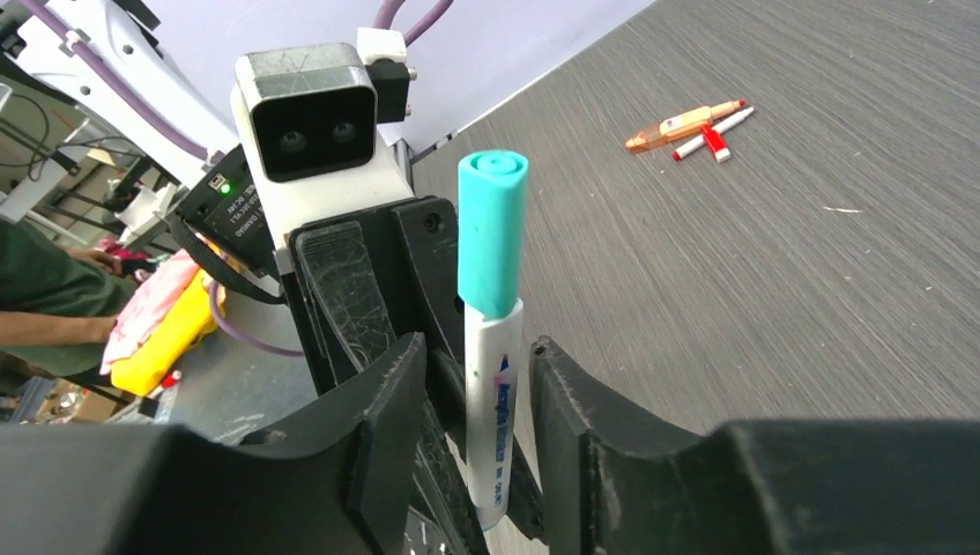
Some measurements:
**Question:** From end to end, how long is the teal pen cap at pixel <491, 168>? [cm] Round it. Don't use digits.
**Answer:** Three centimetres

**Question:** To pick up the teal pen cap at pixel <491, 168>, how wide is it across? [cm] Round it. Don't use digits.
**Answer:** One centimetre

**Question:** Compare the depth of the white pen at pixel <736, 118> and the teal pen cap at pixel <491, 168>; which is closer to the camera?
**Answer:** The teal pen cap

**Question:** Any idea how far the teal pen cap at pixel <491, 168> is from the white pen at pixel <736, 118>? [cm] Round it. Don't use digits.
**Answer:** Forty-seven centimetres

